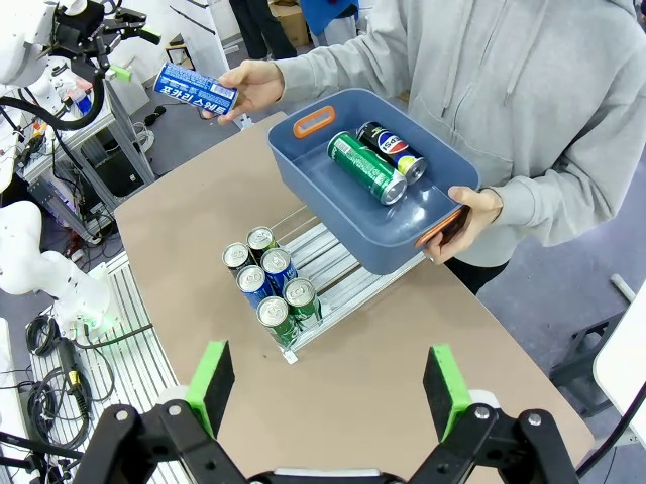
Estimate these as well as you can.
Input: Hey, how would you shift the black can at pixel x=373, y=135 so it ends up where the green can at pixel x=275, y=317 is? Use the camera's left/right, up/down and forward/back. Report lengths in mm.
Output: left by 157, down by 287 and forward by 32
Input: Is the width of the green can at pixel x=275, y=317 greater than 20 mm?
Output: Yes.
